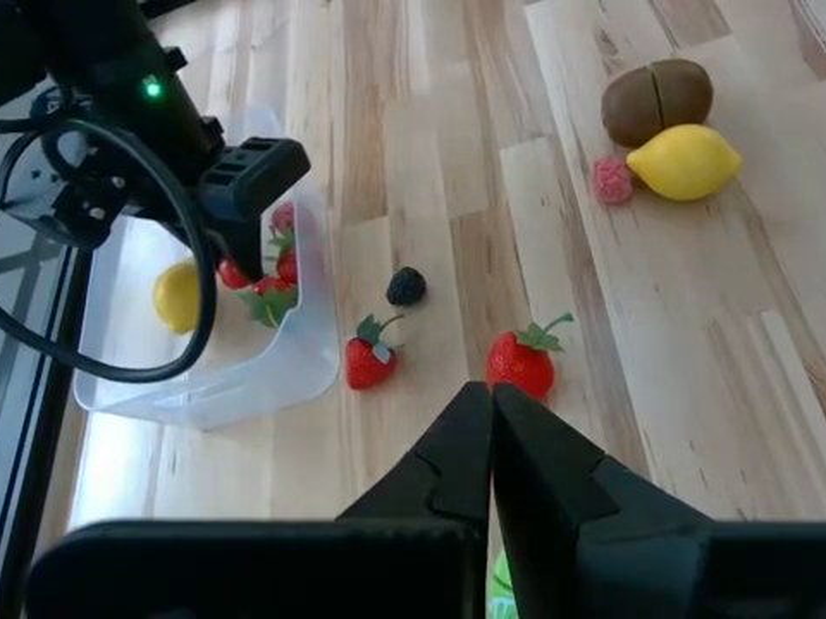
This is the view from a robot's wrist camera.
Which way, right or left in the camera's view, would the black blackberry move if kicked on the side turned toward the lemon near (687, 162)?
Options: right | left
left
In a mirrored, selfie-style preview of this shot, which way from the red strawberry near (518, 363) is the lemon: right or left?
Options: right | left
left
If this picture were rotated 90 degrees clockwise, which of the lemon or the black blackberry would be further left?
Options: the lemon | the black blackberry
the black blackberry
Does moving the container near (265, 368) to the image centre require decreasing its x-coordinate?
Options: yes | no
no
